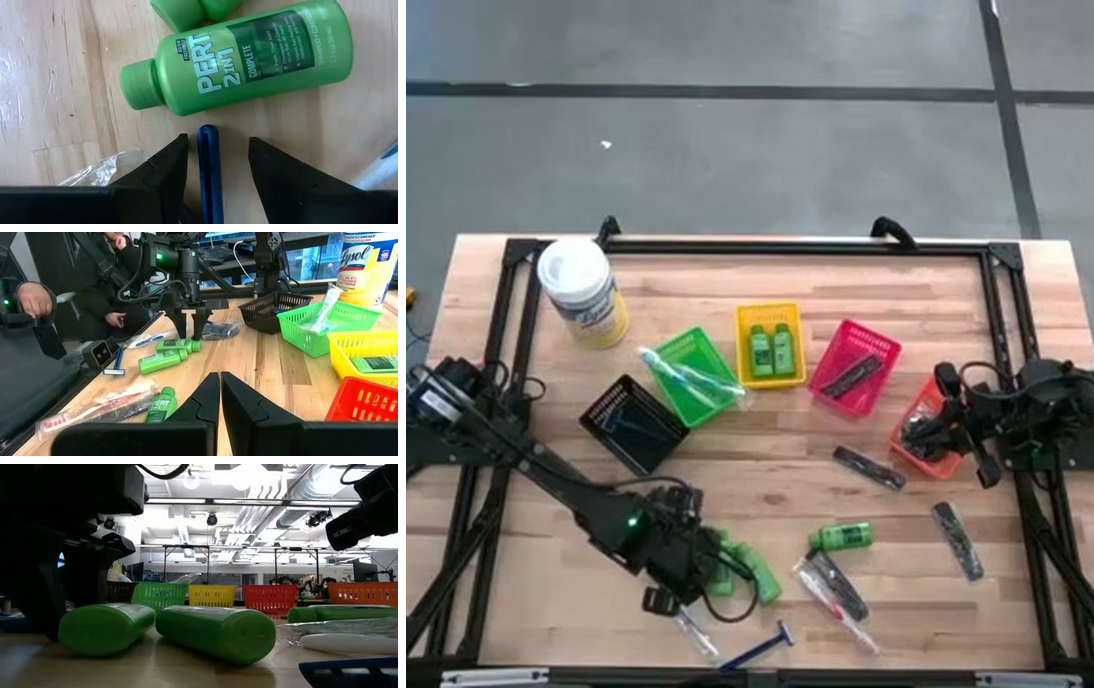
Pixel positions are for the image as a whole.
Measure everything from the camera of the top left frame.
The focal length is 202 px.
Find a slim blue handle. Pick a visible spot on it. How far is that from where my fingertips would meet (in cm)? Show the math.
Where the fingertips would meet: pixel (218, 149), depth ≈ 11.0 cm
Slim blue handle: pixel (208, 168), depth ≈ 10.2 cm
Ahead = object depth − fingertip depth = 10.2 − 11.0 = -0.8 cm
Right of the fingertips ≈ -0.6 cm
Down from the fingertips ≈ 0.9 cm
Straight-line distance = √(ahead² + right² + down²) = √((-0.8)² + (-0.6)² + 0.9²) = 1.3 cm
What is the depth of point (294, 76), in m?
0.080
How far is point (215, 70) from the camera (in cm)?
7.8
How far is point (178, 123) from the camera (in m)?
0.110
